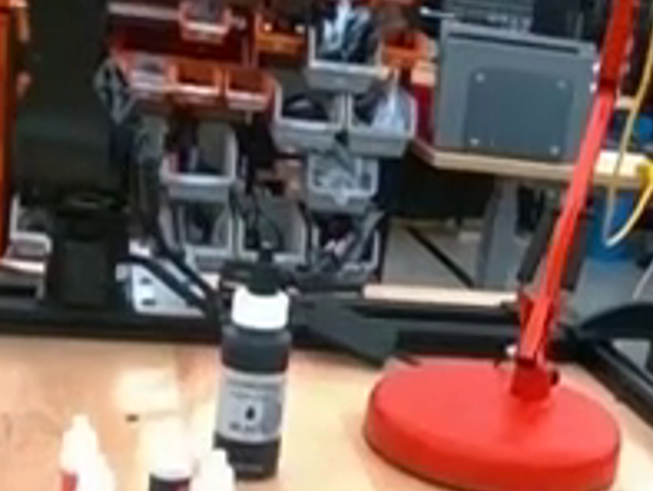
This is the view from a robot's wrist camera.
1. Tell which is farther away: the spot at (488, 356) or the spot at (409, 419).
The spot at (488, 356)
2. Estimate the distance from the camera to the spot at (425, 462).
55.7 centimetres
3. what is distance of the spot at (485, 369) to the camera
66.8 centimetres
4. Going by depth from the camera, is the spot at (372, 8) the nearer one relative to the spot at (419, 432)?
No
5. Does the spot at (415, 104) sit beyond the 100 centimetres mark from the camera?
Yes
